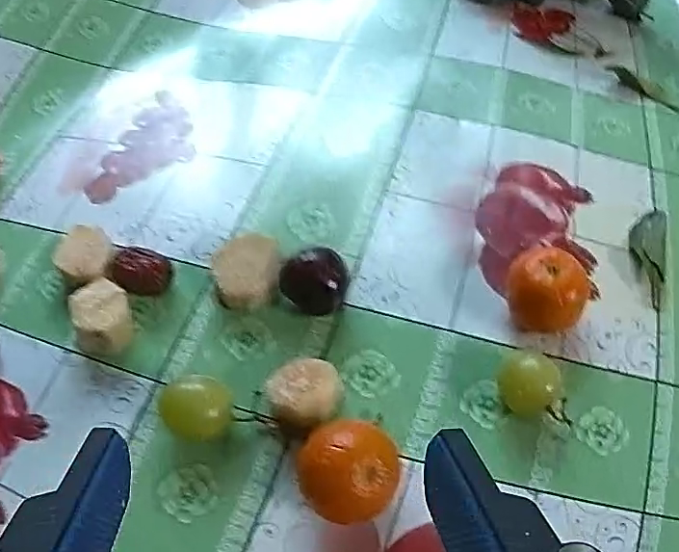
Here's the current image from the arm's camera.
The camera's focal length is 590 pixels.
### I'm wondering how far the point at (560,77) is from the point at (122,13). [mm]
306 millimeters

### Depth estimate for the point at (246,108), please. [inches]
13.1 inches

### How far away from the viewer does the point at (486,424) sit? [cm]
22.2 centimeters

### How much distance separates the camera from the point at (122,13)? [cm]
38.1 centimeters

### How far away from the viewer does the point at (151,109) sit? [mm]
337 millimeters

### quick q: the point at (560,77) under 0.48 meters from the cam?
yes

